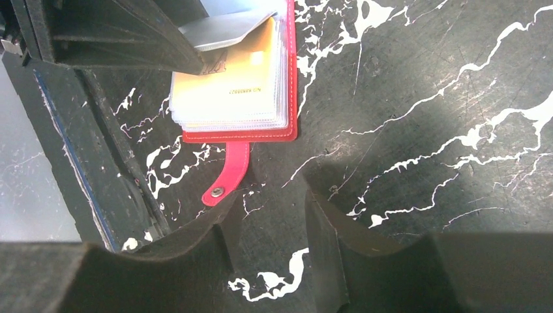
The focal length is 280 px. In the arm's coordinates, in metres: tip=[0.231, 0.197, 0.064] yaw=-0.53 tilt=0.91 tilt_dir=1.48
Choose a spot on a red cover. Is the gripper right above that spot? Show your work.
Red cover: pixel (273, 135)
Going straight down, the gripper lands at: (309, 181)
Offset right in the image ~ -0.024 m
Offset up in the image ~ 0.032 m
Image right, in the arm's axes = (cos(yaw), sin(yaw)) = (cos(-0.53), sin(-0.53)) = (0.863, -0.506)
Image up, in the arm's axes = (-sin(yaw), cos(yaw)) = (0.506, 0.863)
Move = offset right * image right + offset up * image up = -0.024 * (0.863, -0.506) + 0.032 * (0.506, 0.863) = (-0.005, 0.040) m
Goal = tip + move = (0.231, 0.197) + (-0.005, 0.040) = (0.226, 0.237) m
Distance to move = sqrt((-0.005)**2 + 0.040**2) = 0.040 m
Lined up (within 0.02 m)? 0.040 >= 0.02, so no
